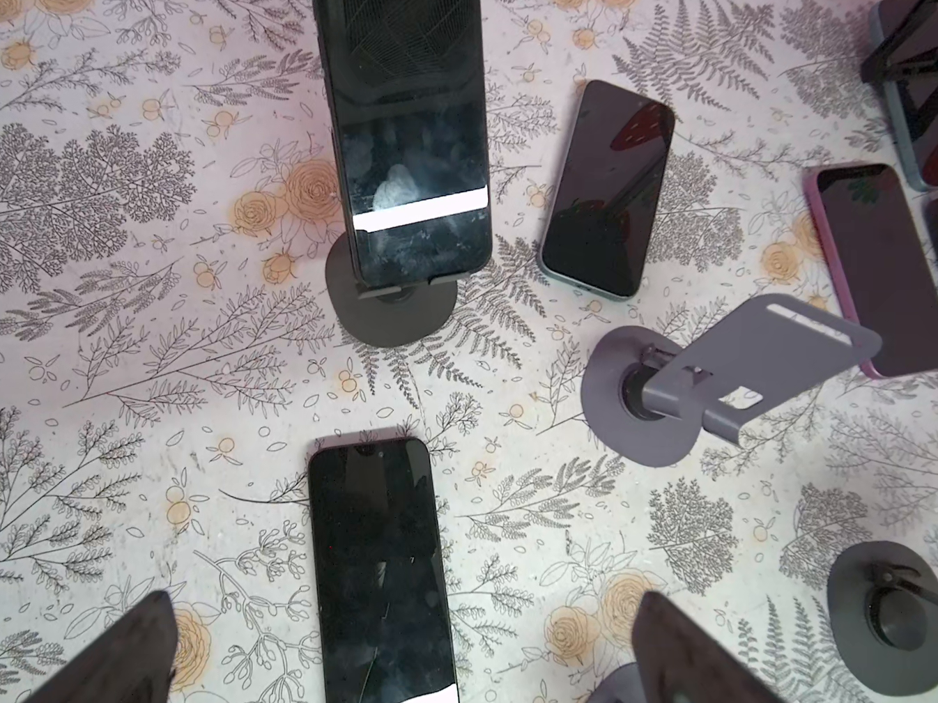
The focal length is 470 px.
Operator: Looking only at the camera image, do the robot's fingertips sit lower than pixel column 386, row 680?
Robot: no
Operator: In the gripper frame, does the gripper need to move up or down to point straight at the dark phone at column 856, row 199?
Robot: up
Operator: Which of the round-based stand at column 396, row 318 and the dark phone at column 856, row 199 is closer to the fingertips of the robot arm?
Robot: round-based stand
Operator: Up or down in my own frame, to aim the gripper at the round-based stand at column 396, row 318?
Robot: down
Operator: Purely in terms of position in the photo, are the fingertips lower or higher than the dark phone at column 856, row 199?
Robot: lower
